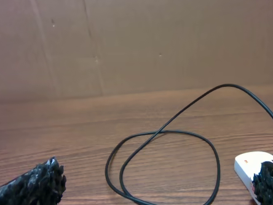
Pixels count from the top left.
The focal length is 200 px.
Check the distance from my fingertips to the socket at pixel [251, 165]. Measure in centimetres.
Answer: 25.0
